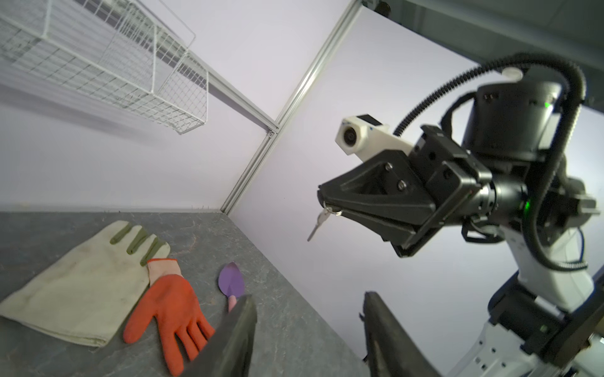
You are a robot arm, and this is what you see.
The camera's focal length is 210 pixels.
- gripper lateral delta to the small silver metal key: 19 mm right
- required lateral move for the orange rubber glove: Left
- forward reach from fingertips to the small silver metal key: 74 mm
